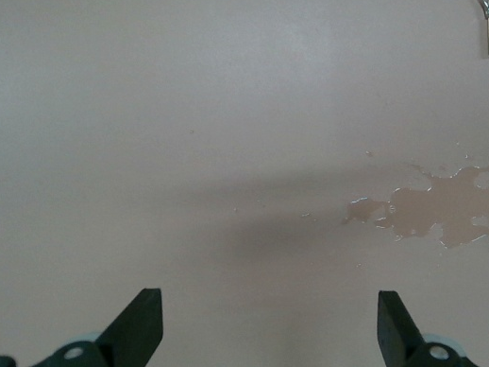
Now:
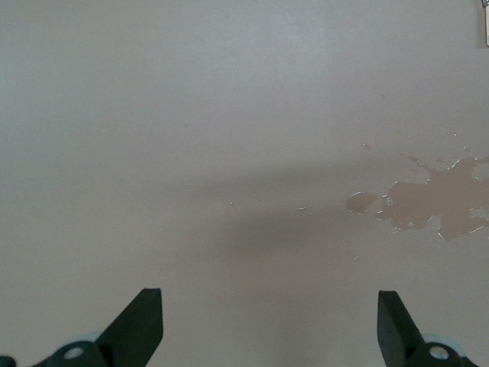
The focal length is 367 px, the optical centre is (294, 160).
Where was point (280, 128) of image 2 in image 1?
[285, 135]
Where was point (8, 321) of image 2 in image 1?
[11, 324]
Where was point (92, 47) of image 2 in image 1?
[101, 54]
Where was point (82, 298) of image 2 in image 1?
[85, 302]
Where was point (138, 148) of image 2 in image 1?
[143, 153]
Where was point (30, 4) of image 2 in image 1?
[41, 11]
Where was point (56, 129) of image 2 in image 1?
[63, 133]
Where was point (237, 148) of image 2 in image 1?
[242, 154]
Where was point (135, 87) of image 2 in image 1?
[142, 93]
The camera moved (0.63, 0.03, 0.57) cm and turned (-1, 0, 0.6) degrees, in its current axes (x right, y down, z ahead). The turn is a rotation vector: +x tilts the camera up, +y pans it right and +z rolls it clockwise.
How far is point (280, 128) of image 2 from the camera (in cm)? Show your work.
Match in image 1: (285, 135)
Lens distortion: small
With the camera's turn undone = (285, 135) rotated by (1, 0, -0.6) degrees = (285, 129)
Disparity in x = 285 - 280 = 5 px, too small to triangulate
Depth by eye ≈ 58.7 cm
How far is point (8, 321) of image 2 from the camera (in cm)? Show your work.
Match in image 1: (11, 324)
Lens distortion: small
With the camera's turn undone = (11, 324) rotated by (1, 0, -0.6) degrees = (15, 319)
Disparity in x = 15 - 8 = 7 px, too small to triangulate
Depth by eye ≈ 63.8 cm
